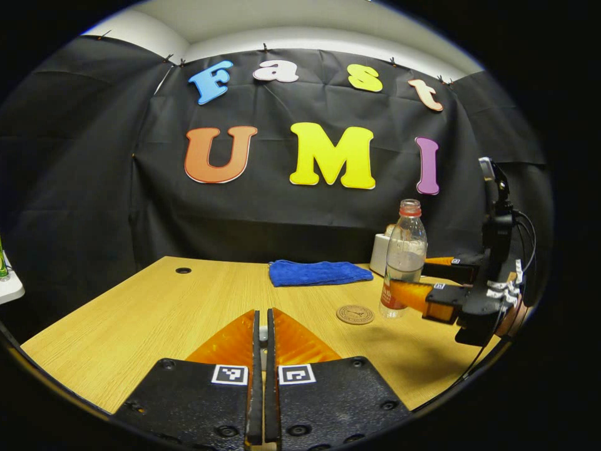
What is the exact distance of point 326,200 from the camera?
0.74 metres

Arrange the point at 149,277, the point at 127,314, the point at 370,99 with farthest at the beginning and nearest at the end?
1. the point at 370,99
2. the point at 149,277
3. the point at 127,314

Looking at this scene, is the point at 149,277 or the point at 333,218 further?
the point at 333,218

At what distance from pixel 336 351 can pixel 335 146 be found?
74.9cm

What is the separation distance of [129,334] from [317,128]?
915 mm

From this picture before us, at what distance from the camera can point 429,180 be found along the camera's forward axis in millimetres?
731

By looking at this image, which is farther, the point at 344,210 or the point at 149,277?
the point at 344,210

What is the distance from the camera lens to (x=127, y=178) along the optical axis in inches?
23.30

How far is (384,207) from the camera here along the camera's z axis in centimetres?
74.5

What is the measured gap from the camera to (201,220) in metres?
0.69

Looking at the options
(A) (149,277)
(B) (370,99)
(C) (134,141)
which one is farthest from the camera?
(B) (370,99)

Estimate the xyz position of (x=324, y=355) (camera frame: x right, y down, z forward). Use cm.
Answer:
(1.6, 7.6, 8.4)

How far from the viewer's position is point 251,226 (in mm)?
711

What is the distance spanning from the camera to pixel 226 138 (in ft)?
2.32

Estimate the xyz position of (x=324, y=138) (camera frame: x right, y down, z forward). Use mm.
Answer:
(108, -388, 727)

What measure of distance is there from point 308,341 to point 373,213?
71.5 centimetres

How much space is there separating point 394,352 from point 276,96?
1035mm

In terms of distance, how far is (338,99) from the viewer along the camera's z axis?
0.74 meters

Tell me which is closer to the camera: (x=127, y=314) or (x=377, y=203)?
(x=127, y=314)

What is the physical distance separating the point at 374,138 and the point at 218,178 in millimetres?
669

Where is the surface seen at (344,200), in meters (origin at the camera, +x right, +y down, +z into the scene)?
(0.167, -0.105, 0.741)

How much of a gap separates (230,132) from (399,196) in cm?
74.6

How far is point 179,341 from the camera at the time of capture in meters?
0.23
